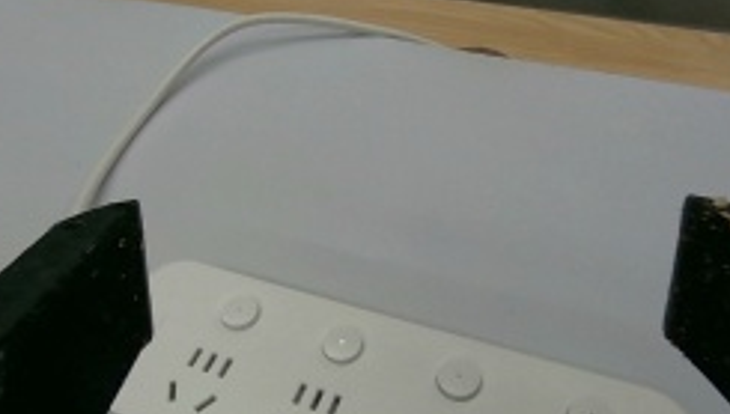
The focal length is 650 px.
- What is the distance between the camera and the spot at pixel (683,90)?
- It's about 36.0 centimeters away.
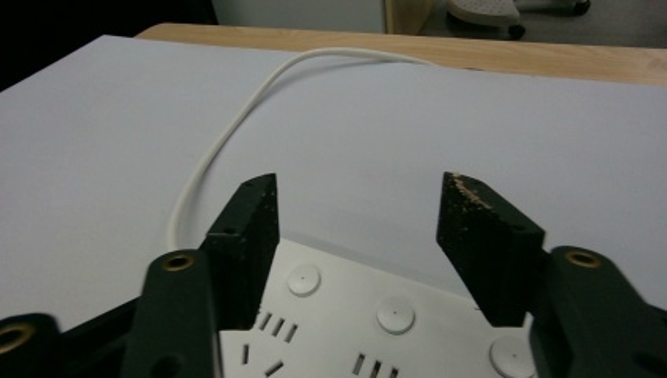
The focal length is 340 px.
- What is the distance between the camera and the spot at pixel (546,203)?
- It's about 19.1 centimeters away.
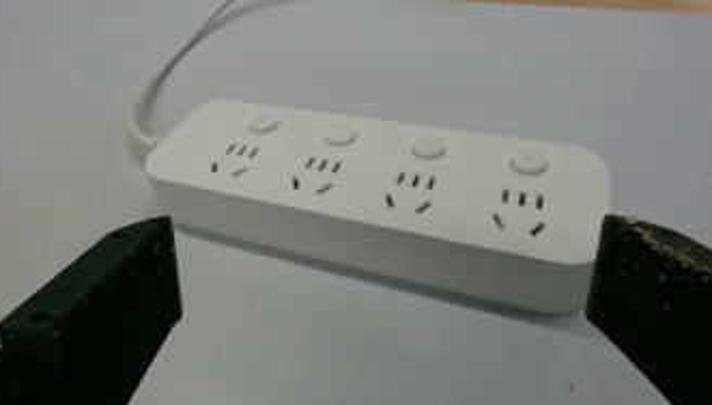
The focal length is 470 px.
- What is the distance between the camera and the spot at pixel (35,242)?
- It's about 22.9 centimeters away.
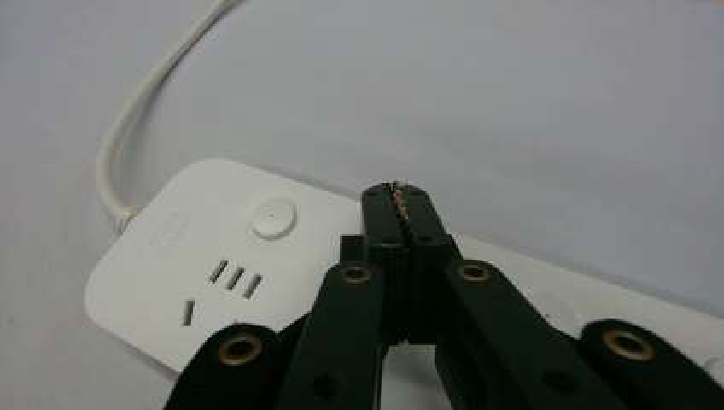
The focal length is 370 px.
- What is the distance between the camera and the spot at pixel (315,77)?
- It's about 21.3 centimeters away.
